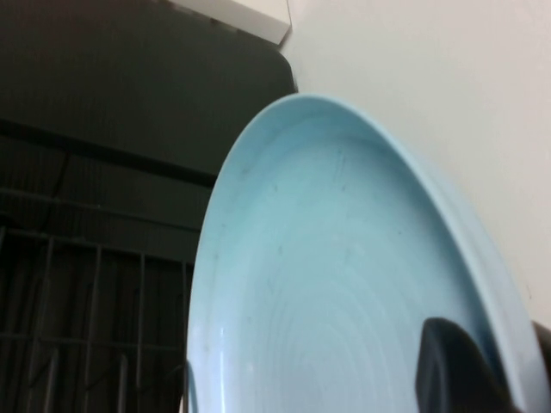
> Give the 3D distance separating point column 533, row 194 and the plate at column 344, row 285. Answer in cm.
21.4 cm
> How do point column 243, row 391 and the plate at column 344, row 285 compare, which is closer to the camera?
the plate at column 344, row 285
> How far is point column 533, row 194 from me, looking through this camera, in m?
0.350 m
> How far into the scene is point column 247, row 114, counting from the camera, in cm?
52.3 cm
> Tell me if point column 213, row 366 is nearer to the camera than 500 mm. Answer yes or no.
yes
